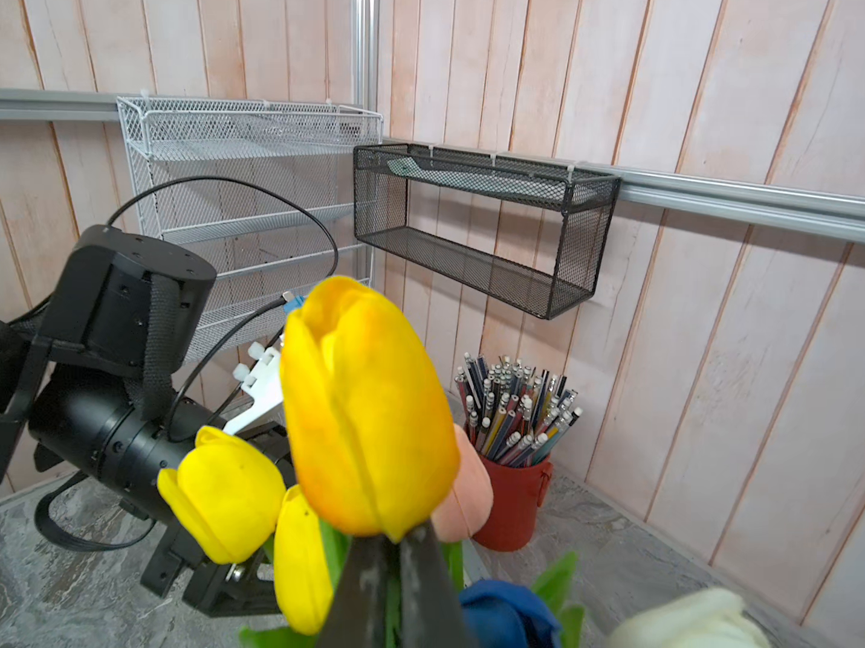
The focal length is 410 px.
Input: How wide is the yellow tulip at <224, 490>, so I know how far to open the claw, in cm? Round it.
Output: 4 centimeters.
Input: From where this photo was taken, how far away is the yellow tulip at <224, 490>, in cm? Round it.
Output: 15 centimeters.
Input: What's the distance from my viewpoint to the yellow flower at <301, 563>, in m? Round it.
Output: 0.14 meters.
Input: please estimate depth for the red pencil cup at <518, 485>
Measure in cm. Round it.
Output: 43 centimeters.
